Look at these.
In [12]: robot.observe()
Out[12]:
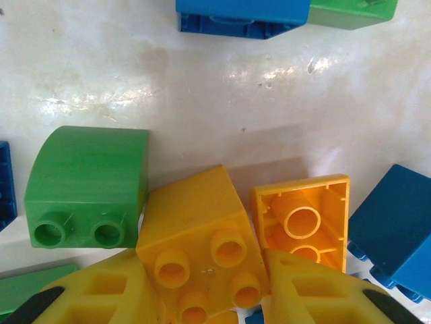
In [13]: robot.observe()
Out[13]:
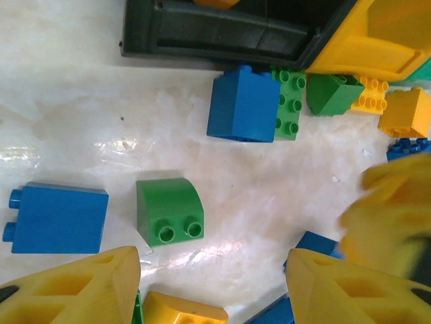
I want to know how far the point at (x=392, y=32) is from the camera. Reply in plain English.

The picture puts the point at (x=392, y=32) at a depth of 9.0 inches.

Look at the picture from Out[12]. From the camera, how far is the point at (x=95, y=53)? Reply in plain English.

Judging by eye, the point at (x=95, y=53) is 3.5 inches from the camera.

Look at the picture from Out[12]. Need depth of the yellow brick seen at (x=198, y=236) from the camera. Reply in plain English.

The range from the camera to the yellow brick seen at (x=198, y=236) is 2.8 inches.

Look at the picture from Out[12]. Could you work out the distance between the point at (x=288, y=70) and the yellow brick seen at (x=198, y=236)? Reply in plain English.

The real-world distance between the point at (x=288, y=70) and the yellow brick seen at (x=198, y=236) is approximately 2.7 inches.

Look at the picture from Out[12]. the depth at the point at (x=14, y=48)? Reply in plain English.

Judging by eye, the point at (x=14, y=48) is 3.4 inches from the camera.

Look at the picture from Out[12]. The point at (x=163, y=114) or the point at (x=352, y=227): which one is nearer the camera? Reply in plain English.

In the comparison between the point at (x=163, y=114) and the point at (x=352, y=227), the closer to the camera is the point at (x=163, y=114).

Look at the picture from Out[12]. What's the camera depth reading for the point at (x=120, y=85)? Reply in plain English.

From the lens, the point at (x=120, y=85) is about 3.7 inches away.

